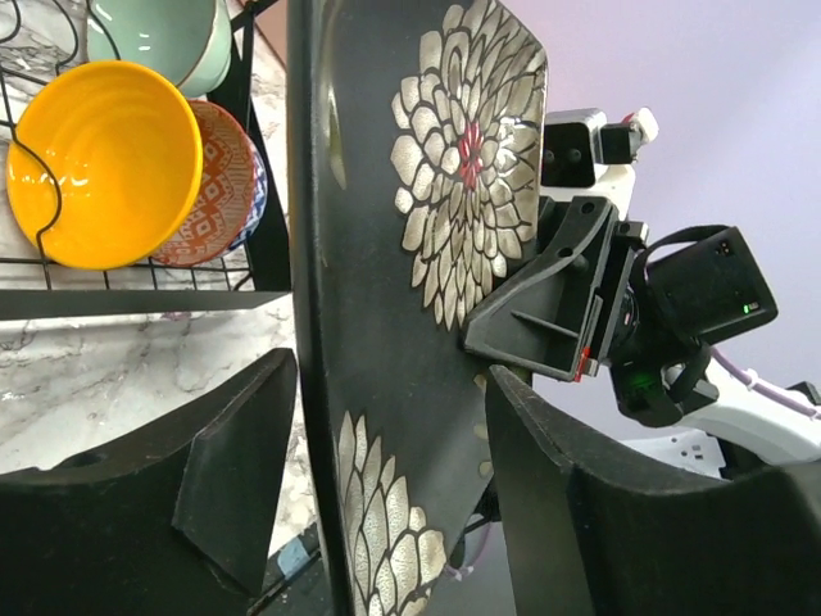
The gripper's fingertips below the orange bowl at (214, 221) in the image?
yes

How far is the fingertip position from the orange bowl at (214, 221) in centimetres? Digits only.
25.3

